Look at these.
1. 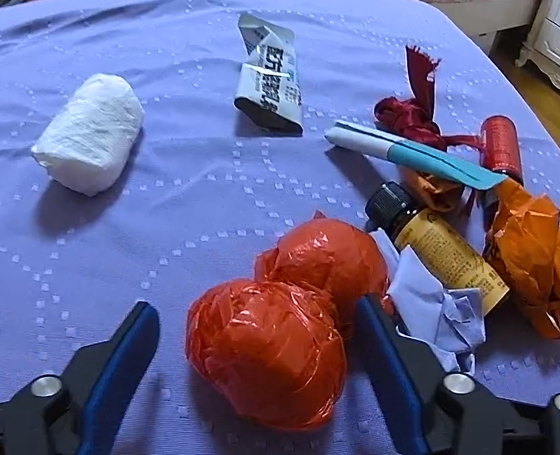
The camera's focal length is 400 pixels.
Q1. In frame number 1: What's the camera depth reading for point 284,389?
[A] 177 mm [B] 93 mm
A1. [B] 93 mm

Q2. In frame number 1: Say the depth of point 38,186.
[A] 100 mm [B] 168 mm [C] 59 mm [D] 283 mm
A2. [B] 168 mm

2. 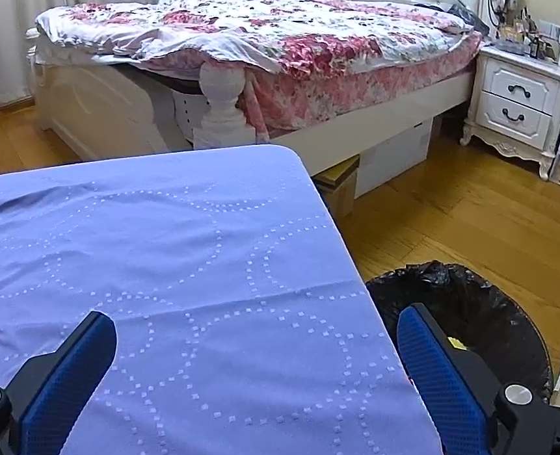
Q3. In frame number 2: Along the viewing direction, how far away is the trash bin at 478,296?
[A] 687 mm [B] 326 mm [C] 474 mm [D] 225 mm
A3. [C] 474 mm

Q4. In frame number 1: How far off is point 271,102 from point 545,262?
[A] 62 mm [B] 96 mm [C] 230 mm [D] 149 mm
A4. [D] 149 mm

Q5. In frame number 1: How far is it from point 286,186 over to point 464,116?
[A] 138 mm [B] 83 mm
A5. [A] 138 mm

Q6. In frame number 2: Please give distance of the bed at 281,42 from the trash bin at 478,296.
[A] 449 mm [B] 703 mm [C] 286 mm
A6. [B] 703 mm

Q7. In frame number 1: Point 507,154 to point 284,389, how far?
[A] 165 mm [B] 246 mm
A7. [A] 165 mm

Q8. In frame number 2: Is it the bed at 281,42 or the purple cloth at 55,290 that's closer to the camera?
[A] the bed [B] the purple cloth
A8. [B] the purple cloth

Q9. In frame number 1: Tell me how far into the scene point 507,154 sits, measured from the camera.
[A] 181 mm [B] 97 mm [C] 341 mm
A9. [A] 181 mm

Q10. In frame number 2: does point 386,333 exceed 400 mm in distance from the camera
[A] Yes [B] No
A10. [B] No

